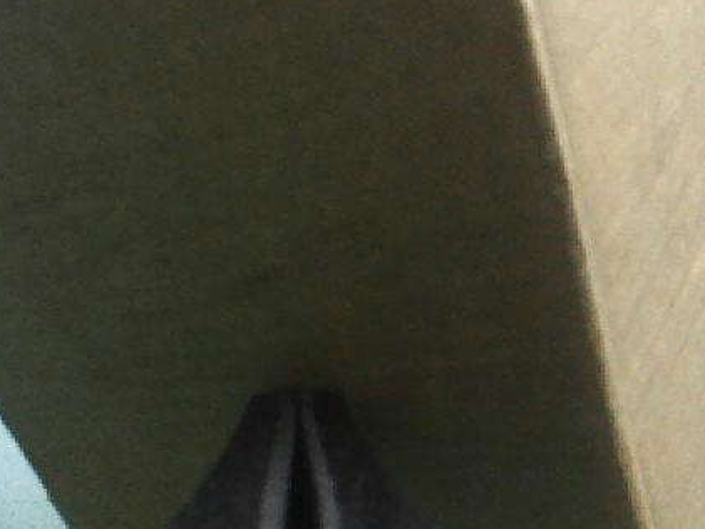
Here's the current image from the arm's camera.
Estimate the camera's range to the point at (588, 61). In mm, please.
roughly 101 millimetres
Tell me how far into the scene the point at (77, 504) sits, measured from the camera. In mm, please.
roughly 154 millimetres
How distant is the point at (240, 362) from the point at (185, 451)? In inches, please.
roughly 0.9 inches
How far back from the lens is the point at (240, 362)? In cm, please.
roughly 12.2 centimetres
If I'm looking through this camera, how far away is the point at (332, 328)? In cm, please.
roughly 11.4 centimetres
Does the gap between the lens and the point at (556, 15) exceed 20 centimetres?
no
